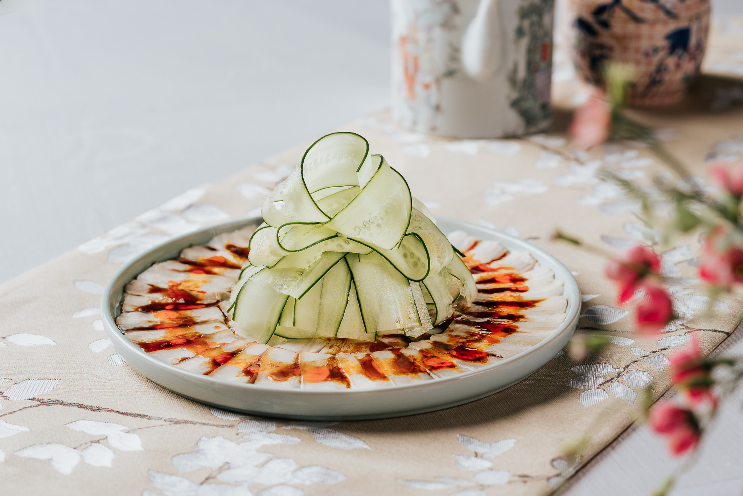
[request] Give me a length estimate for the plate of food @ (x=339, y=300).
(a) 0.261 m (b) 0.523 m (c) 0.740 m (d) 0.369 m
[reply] (a)
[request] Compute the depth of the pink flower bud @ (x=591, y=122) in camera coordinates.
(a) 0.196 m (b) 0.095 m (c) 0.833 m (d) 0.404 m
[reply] (d)
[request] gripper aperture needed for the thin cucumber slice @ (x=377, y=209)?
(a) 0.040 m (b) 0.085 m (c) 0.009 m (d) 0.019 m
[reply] (a)
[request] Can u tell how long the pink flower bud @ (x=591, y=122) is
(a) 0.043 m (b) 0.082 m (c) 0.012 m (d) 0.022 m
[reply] (d)
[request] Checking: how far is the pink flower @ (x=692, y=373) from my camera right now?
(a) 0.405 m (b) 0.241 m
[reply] (a)
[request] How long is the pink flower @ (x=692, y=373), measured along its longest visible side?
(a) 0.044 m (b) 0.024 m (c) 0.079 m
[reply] (b)
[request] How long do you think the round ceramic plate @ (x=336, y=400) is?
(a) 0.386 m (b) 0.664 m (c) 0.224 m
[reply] (c)
